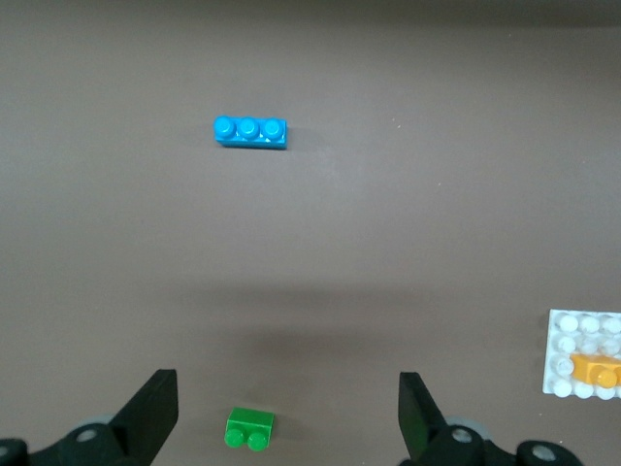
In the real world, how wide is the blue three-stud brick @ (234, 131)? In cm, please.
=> about 3.9cm
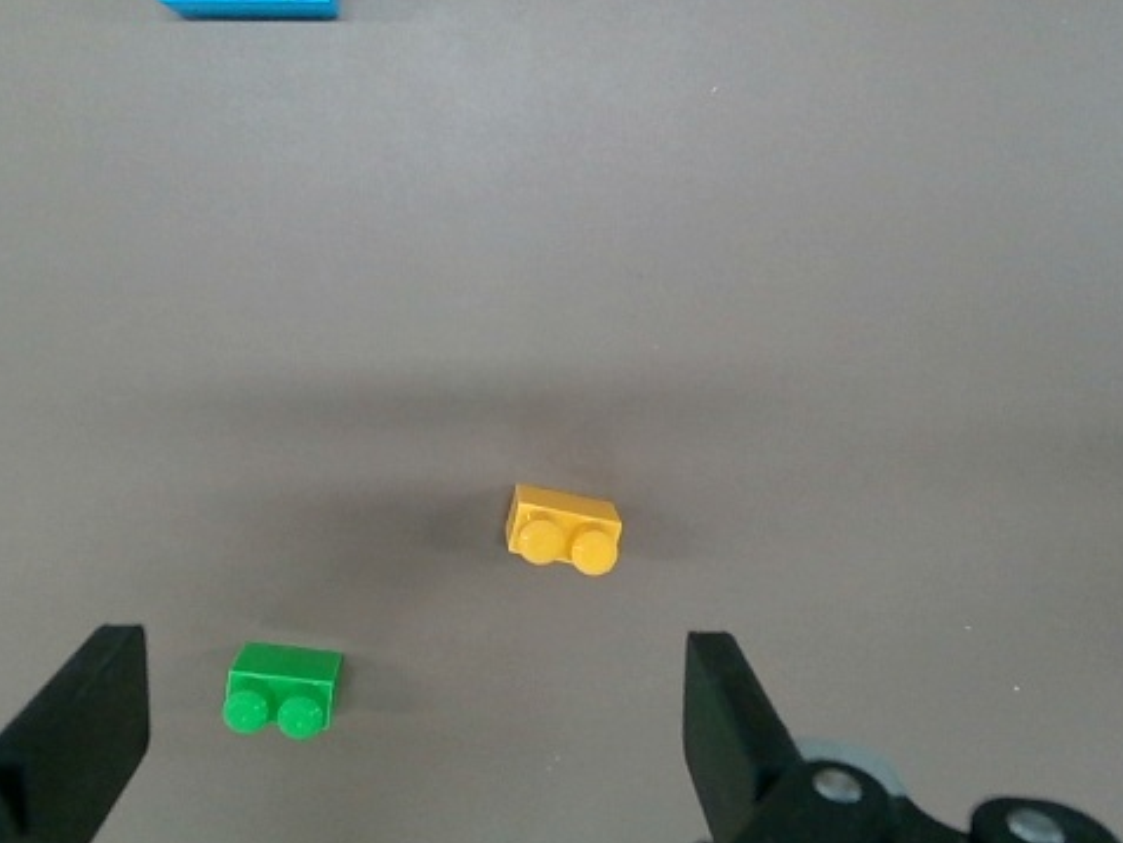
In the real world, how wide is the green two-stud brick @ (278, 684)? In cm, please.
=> about 6.2cm
